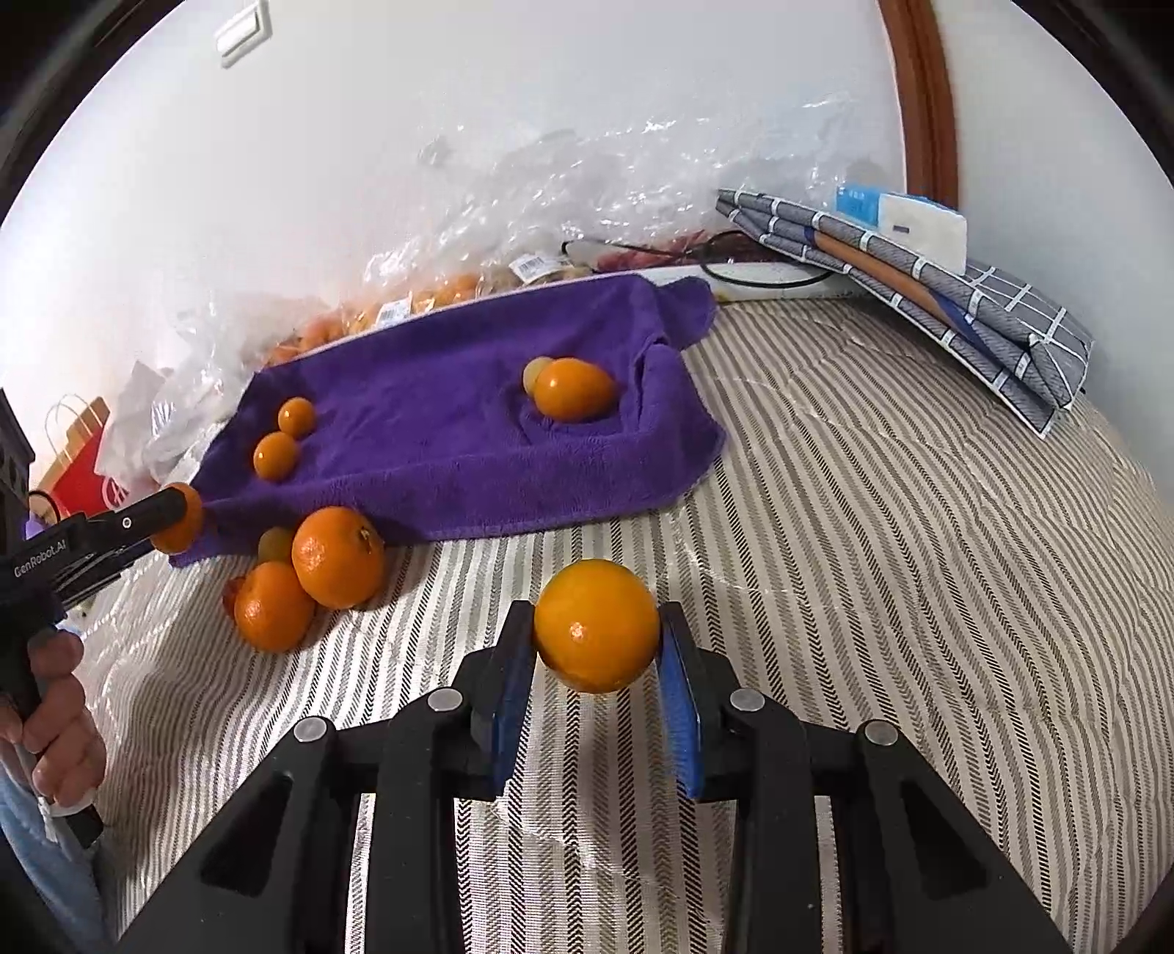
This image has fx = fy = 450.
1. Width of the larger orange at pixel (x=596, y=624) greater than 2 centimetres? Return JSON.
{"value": true}
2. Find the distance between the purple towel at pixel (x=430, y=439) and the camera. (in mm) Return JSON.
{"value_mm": 249}
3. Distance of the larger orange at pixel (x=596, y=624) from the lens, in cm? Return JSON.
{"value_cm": 9.7}
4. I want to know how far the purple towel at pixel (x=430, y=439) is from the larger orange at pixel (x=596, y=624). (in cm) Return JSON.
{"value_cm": 19.0}
